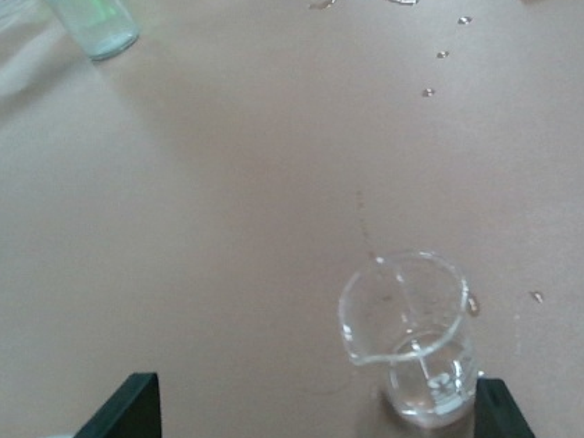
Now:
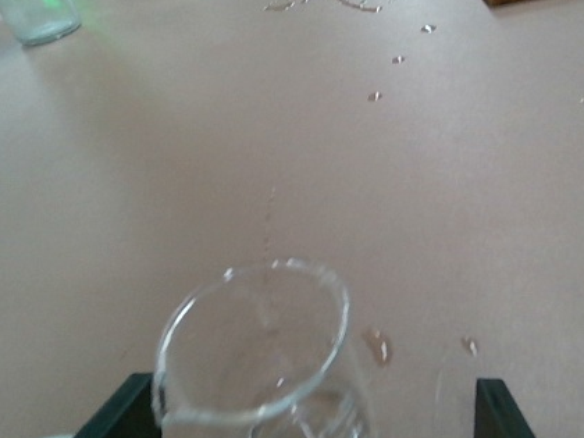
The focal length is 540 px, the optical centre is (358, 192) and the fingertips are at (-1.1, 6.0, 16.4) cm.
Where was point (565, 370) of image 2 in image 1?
out of view
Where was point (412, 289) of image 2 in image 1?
[486, 257]
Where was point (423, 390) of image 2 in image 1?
[508, 330]
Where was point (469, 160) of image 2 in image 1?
[517, 146]
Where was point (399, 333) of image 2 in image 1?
[482, 290]
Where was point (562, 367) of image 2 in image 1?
out of view
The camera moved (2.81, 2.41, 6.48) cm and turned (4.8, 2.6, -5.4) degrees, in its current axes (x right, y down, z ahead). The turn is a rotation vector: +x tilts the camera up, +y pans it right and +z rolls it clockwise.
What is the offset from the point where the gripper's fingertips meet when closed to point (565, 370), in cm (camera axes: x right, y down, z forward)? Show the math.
Match in image 1: out of view, so can't triangulate
Estimated depth ≈ 16.8 cm
Right of the camera = (x - centre x) × depth / focal length = (565 - 358) × 16.8 / 540 = 6.4 cm
Down from the camera = (y - centre y) × depth / focal length = (370 - 192) × 16.8 / 540 = 5.5 cm
From the fingertips = (right, down, depth) - fingertips = (6.4, 5.5, 16.8) - (-1.1, 6.0, 16.4) = (7.5, -0.5, 0.4) cm
Between the fingers? no
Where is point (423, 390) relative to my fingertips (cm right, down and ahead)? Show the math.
Match in image 1: (508, 330)
Lens distortion: small
With the camera's turn undone = (508, 330) rotated by (-4.8, -2.6, 5.4) degrees = (470, 390)
Disparity in x = 470 - 423 = 47 px
Pixels from centre = 470 - 358 = 112 px
Depth = (focal length × move right - pixels from centre × move ahead) / disparity = (540 × 2.81 - 112 × 6.48) / 47 = (1517.4 - 725.76) / 47 = 791.64 / 47 = 16.8 cm
Right of the camera = (x - centre x) × depth / focal length = (423 - 358) × 16.8 / 540 = 2.0 cm
Down from the camera = (y - centre y) × depth / focal length = (390 - 192) × 16.8 / 540 = 6.2 cm
From the fingertips = (right, down, depth) - fingertips = (2.0, 6.2, 16.8) - (-1.1, 6.0, 16.4) = (3.1, 0.2, 0.4) cm
Between the fingers? maybe
